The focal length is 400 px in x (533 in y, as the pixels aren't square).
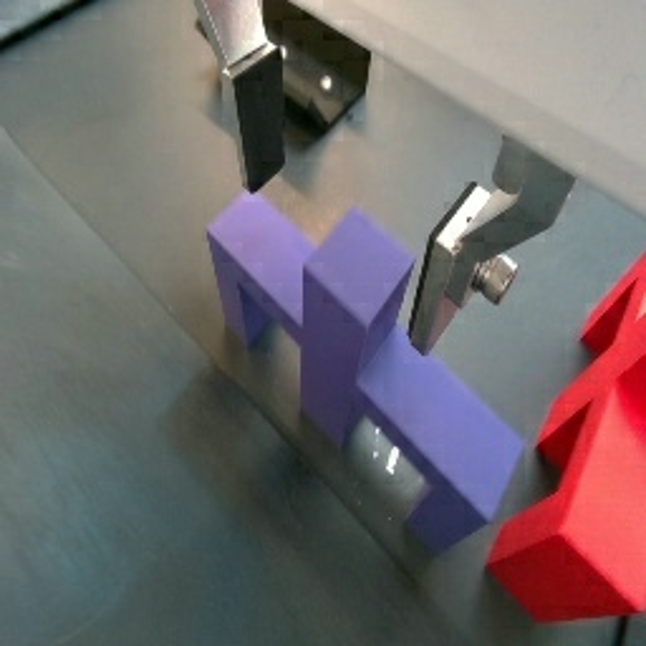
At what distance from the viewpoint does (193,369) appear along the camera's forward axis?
0.237 meters

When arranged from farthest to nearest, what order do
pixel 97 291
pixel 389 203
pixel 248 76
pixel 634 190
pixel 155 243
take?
pixel 389 203, pixel 155 243, pixel 97 291, pixel 248 76, pixel 634 190

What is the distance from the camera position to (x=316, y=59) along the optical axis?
1.181 feet

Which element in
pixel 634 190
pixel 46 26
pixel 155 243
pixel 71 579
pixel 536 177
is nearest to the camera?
pixel 634 190

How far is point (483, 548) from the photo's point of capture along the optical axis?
20.5 cm

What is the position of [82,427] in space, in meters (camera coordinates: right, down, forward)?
(-0.131, 0.044, 0.219)

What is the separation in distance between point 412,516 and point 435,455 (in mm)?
55

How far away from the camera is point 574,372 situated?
250 mm

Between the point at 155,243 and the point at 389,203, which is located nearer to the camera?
the point at 155,243

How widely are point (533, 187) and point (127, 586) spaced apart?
211 mm

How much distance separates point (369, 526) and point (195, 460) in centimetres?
9.8

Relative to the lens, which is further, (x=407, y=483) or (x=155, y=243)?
(x=155, y=243)

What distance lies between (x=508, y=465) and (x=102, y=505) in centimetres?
19.6

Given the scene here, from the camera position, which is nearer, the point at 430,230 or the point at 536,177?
the point at 536,177

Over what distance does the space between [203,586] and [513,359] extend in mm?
207

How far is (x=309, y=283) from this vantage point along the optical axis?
14.9cm

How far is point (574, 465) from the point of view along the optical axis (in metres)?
0.164

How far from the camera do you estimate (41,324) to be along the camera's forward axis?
24.3cm

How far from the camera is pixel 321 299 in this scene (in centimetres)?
14.9

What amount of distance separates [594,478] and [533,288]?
0.473 feet

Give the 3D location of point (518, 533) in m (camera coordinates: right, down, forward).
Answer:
(0.095, 0.074, 0.183)

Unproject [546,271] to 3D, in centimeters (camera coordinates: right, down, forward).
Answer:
(16.6, -2.8, 28.2)

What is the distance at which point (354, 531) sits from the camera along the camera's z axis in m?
0.205
